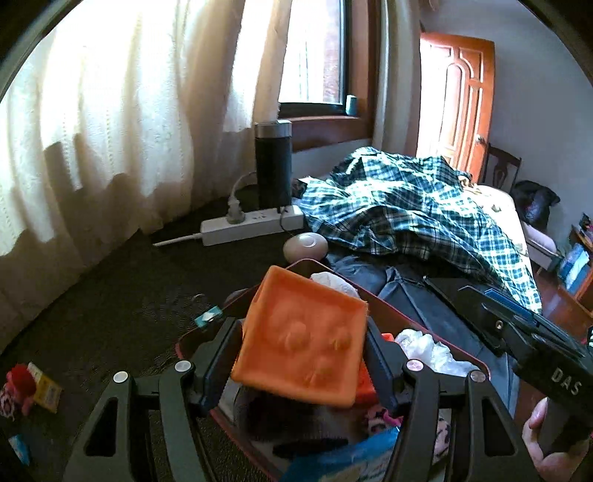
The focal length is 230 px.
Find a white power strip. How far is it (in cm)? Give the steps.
Location: (264, 221)
Edge pixels: (201, 234), (302, 215)
Size in the image = √((302 − 201)² + (234 − 215)²) = 103 px
Real size ≈ 18.4 cm
Distance = focal length × real size / size in the image = 230 × 18.4 / 103 = 41.1 cm
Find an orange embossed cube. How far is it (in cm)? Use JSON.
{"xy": [303, 330], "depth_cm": 9.2}
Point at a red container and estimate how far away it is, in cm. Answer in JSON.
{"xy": [388, 318], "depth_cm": 20.8}
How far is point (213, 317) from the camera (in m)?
0.186
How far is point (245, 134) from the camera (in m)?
0.494
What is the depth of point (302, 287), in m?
0.101
